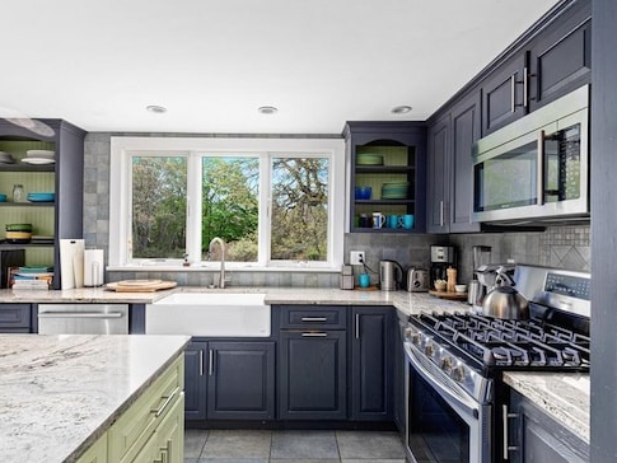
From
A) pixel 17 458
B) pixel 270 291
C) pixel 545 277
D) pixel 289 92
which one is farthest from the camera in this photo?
pixel 270 291

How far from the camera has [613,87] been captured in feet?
2.58

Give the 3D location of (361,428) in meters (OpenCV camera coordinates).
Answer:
(0.38, 1.40, 2.96)

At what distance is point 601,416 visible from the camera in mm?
820

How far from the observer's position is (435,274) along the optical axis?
342 cm

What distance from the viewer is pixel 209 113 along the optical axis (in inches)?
119

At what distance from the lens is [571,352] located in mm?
1438

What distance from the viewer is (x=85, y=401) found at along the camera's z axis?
1052mm

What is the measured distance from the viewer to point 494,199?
213 centimetres

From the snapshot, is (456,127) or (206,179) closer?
(456,127)

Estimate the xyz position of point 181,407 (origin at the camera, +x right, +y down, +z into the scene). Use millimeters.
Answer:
(-537, 741, 1714)

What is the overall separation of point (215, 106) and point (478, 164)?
1.75 meters

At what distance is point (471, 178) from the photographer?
2461 millimetres

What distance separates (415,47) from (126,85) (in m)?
1.69

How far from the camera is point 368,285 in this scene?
3.50 metres

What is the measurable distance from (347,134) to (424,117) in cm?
60

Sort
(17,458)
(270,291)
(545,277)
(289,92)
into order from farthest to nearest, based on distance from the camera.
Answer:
(270,291)
(289,92)
(545,277)
(17,458)

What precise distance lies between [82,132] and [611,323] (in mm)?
3832

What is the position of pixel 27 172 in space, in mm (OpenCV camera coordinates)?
(-2468, -519, 3501)

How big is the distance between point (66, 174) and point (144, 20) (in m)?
2.06

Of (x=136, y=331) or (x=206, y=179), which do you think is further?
(x=206, y=179)

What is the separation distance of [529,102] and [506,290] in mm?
851

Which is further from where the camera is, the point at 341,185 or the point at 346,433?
the point at 341,185
